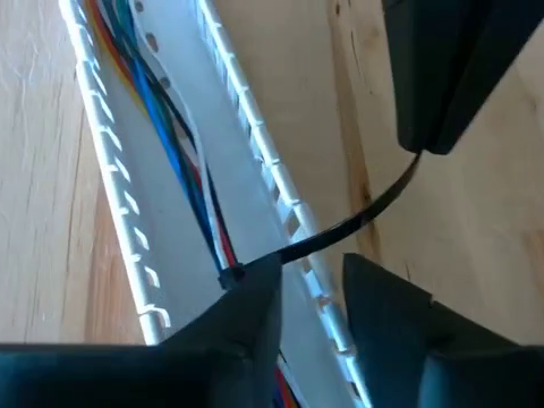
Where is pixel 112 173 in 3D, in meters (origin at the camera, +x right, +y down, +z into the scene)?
(-0.062, -0.012, 0.145)

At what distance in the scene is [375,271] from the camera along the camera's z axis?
9.0 centimetres

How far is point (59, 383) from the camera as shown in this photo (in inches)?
1.38

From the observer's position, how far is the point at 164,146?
0.157 meters

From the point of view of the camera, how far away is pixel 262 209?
152mm

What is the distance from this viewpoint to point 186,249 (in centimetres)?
14.3

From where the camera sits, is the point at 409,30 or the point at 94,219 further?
the point at 94,219

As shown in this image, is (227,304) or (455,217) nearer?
(227,304)

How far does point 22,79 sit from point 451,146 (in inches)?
7.33

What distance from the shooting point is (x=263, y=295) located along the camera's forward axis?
7.6cm

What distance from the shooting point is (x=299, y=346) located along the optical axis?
0.432 ft

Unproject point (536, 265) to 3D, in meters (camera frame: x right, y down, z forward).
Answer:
(0.114, 0.027, 0.154)

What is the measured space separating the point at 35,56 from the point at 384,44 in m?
0.174

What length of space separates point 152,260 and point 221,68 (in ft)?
0.303

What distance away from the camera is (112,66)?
0.549 ft

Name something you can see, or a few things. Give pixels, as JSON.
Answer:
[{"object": "black zip tie", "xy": [353, 221]}, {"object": "coloured cables", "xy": [169, 137]}]

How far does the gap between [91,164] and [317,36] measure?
0.128 m

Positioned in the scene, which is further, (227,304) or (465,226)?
(465,226)
